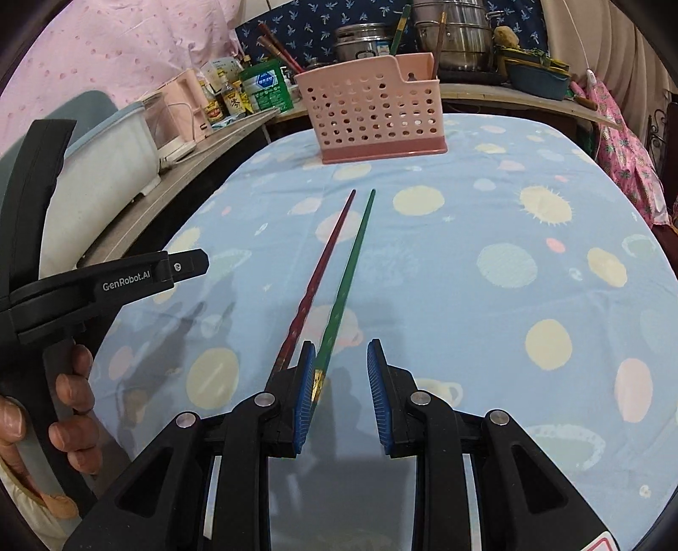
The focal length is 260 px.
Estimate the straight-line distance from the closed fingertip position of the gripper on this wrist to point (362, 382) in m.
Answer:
0.027

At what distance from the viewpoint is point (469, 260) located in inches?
7.11

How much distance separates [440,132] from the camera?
29.2 centimetres

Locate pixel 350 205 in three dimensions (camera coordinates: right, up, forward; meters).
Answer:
(0.010, 0.083, 0.265)

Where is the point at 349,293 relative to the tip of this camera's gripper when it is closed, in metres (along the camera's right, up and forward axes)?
(0.005, 0.031, 0.061)

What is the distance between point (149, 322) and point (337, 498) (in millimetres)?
260

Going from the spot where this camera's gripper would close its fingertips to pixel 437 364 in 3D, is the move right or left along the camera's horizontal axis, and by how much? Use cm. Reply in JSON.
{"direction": "right", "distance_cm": 5.4}

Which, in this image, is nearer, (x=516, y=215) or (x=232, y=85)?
(x=516, y=215)

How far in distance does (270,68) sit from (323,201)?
61.3 cm

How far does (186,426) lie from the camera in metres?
0.059

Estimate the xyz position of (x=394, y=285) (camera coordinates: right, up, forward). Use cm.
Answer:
(3.8, 0.0, 18.5)

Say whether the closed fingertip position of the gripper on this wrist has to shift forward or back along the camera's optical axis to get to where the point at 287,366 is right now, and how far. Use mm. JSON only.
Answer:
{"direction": "forward", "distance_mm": 34}

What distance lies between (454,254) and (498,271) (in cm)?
3.8

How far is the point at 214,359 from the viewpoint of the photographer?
7.17 inches

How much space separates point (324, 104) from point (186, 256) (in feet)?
0.896

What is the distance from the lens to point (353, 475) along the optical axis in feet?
0.360

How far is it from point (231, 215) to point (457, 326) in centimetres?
31.3

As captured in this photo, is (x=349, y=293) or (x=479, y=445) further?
(x=349, y=293)

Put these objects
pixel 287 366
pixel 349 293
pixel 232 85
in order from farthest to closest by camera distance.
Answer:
pixel 232 85, pixel 349 293, pixel 287 366

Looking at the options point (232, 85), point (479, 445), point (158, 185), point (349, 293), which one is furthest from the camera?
point (232, 85)

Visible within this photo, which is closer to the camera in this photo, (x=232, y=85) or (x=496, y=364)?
(x=496, y=364)

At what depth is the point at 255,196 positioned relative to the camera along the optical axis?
35.0 centimetres

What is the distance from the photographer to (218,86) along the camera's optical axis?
828mm

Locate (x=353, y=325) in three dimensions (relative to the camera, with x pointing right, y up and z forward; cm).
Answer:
(0.8, -2.7, 17.2)

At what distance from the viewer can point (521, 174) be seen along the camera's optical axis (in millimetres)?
236

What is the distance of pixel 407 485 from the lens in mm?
100

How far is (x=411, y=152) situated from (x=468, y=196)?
5.14 inches
